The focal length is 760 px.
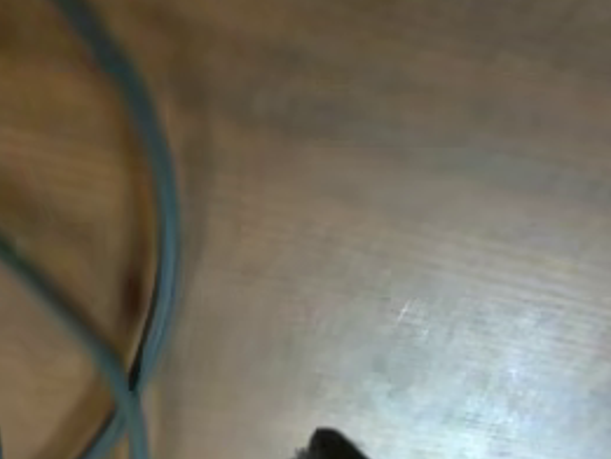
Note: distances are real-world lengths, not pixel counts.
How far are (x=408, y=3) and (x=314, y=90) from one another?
0.072 feet

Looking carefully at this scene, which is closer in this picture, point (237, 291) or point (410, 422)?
point (237, 291)

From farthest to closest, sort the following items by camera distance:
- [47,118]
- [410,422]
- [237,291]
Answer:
[410,422], [237,291], [47,118]

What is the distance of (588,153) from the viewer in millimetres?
160

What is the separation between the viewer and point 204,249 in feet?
0.479

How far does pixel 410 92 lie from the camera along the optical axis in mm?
145

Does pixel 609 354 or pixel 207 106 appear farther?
pixel 609 354

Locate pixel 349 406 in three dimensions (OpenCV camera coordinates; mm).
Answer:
(9, 38, 170)

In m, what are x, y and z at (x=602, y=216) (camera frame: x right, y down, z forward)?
(0.059, -0.003, 0.166)

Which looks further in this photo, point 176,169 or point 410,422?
point 410,422

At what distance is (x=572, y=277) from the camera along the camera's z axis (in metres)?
0.171

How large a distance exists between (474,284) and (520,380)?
2.8 centimetres

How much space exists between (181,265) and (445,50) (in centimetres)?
6.3

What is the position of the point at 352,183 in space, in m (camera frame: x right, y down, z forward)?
(0.008, -0.009, 0.149)

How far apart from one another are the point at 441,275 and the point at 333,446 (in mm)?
78

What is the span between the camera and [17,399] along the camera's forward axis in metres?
0.149

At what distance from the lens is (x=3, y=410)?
149 mm

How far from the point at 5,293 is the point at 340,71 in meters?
0.075

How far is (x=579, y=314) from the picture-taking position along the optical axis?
175 millimetres

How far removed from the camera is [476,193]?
0.157 metres

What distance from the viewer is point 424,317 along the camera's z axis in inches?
6.51

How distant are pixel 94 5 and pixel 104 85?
0.045ft

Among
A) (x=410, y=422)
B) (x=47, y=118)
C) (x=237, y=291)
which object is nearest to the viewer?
(x=47, y=118)
